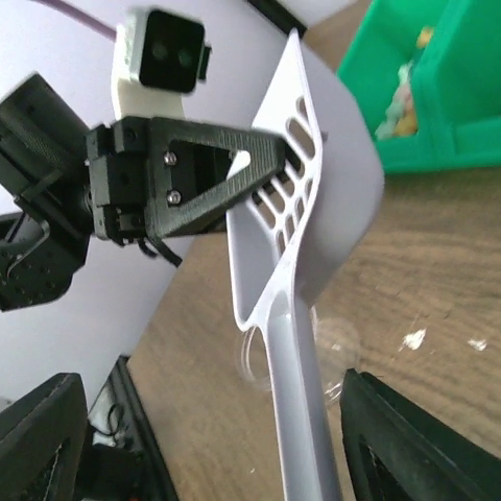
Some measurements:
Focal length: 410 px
### In image pixels, stepping by dx = x of the small white scrap at pixel (x=480, y=344) minus x of the scoop at pixel (x=285, y=284) moves you which way, right or left?
right

### If the small white scrap at pixel (x=480, y=344) were perfectly sharp in this shot, would any blur on the scoop at pixel (x=285, y=284) come from it being behind the focus or in front of the focus?
in front of the focus

### If the small white scrap at pixel (x=480, y=344) were pushed straight away from the scoop at pixel (x=285, y=284), which way would it move from the camera's view, left or right?
right

